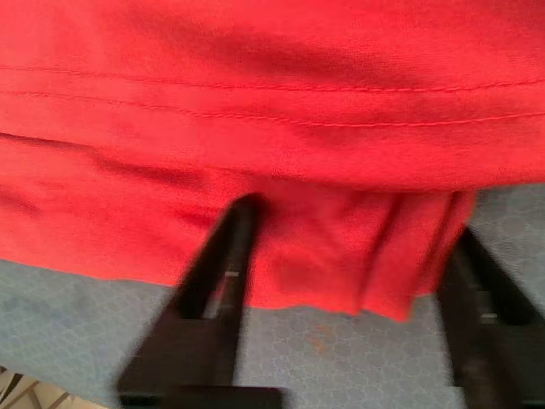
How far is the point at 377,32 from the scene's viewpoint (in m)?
0.08

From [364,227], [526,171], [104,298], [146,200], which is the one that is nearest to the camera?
[526,171]

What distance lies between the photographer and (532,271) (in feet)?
0.33

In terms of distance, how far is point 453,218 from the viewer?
0.292 ft

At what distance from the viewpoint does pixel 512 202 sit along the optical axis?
0.10 meters

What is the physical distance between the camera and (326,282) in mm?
107

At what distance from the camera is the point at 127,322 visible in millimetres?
193

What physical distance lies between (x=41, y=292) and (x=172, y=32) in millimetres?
176

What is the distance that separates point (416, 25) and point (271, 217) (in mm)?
64

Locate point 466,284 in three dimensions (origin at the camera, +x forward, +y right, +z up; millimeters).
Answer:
(77, 43, -18)

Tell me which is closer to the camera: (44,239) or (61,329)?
(44,239)

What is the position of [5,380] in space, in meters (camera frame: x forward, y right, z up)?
(1.462, -1.000, -0.665)

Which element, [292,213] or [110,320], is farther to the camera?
[110,320]

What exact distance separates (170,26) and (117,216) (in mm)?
69

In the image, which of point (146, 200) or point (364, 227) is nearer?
point (364, 227)

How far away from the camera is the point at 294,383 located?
0.16 meters

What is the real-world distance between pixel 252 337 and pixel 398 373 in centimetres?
6.4

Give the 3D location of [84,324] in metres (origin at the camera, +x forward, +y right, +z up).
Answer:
(0.208, -0.102, -0.065)

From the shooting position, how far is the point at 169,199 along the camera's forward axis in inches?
4.89

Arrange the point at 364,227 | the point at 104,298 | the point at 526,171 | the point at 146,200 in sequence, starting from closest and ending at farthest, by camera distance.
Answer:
the point at 526,171 → the point at 364,227 → the point at 146,200 → the point at 104,298

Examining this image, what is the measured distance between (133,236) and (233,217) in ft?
0.16

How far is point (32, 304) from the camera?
0.22m

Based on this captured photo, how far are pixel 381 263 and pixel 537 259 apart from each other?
49mm
